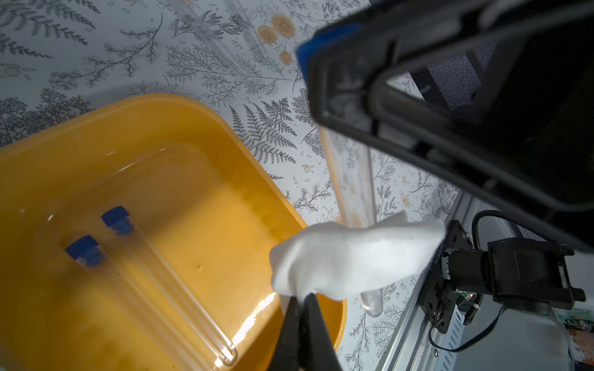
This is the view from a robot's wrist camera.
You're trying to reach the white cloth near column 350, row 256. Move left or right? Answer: right
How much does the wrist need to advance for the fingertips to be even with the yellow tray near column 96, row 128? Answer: 8cm
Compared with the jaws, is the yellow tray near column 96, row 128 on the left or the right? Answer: left
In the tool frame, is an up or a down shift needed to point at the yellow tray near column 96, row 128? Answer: up
